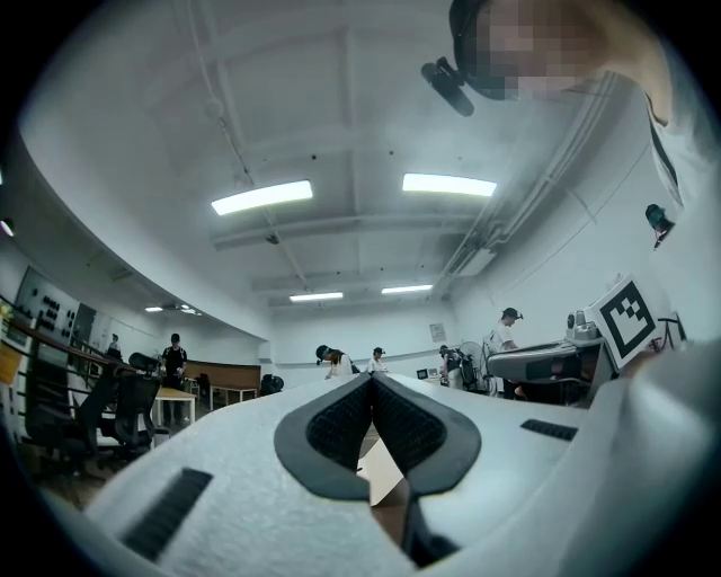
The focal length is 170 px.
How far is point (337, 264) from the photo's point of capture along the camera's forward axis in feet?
12.71

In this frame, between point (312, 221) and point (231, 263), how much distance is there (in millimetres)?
2270

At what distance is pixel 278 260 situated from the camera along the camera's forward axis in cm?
352.3

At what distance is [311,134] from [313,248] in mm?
2069

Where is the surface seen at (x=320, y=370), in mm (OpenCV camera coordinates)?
(-1282, 2257, 4411)

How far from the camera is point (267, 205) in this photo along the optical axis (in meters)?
2.41

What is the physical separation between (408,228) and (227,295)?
390.7 centimetres

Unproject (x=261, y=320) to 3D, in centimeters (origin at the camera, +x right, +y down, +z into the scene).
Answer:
(-292.1, 86.8, 428.6)

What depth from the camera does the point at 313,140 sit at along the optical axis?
172.0cm

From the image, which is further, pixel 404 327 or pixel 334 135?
pixel 404 327

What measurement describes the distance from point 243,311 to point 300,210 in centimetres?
277.1

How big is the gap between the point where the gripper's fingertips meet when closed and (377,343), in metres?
4.85

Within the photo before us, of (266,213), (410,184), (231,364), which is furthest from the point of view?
(231,364)

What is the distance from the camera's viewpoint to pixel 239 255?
3167 mm

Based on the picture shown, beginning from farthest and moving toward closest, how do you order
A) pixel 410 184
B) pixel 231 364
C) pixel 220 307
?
pixel 231 364 > pixel 220 307 > pixel 410 184

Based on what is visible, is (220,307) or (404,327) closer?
(220,307)

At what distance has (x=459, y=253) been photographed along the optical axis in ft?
10.69

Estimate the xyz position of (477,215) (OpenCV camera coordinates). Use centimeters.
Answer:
(210.4, -140.8, 275.7)

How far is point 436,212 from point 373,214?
1175mm

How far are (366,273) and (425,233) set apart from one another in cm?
169.7

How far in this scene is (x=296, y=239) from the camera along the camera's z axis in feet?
9.28

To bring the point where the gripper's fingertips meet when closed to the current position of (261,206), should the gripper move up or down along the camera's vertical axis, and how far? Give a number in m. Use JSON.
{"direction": "up", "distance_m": 1.108}

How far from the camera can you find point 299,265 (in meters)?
3.74

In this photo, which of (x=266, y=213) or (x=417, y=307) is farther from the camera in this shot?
(x=417, y=307)

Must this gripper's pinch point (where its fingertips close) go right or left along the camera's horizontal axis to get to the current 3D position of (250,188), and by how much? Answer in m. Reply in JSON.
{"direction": "left", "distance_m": 1.296}

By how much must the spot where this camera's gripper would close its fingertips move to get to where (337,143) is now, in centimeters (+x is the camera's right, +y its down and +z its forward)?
(-38.6, -196.0, 169.1)

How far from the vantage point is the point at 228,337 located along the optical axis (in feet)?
15.04
